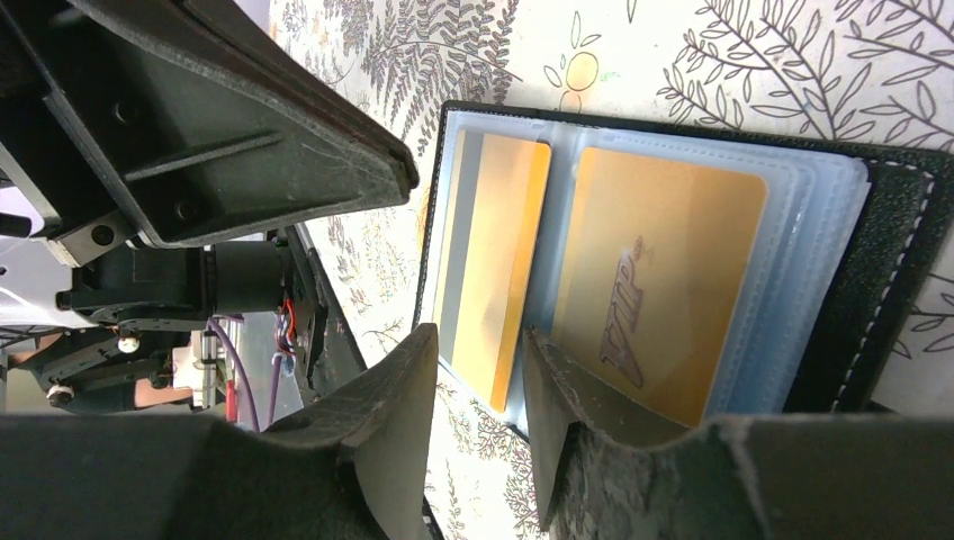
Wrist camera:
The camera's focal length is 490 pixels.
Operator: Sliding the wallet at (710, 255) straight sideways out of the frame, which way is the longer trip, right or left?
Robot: left
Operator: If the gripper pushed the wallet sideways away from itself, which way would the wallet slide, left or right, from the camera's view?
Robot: right
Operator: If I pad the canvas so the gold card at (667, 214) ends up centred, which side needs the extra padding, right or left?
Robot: right
